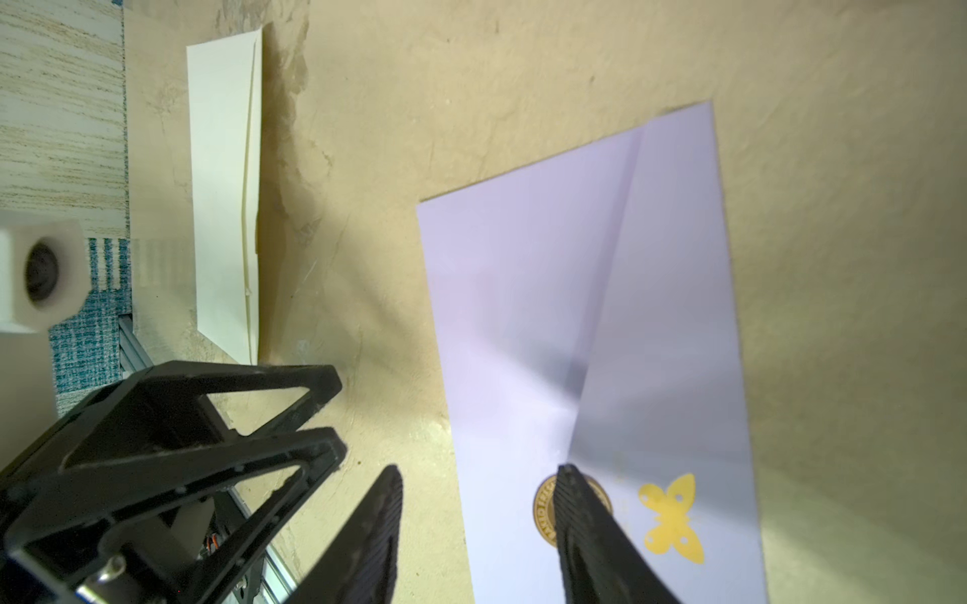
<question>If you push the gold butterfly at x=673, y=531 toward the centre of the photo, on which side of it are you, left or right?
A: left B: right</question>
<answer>B</answer>
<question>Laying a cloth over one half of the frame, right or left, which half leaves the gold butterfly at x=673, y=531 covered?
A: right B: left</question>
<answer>A</answer>
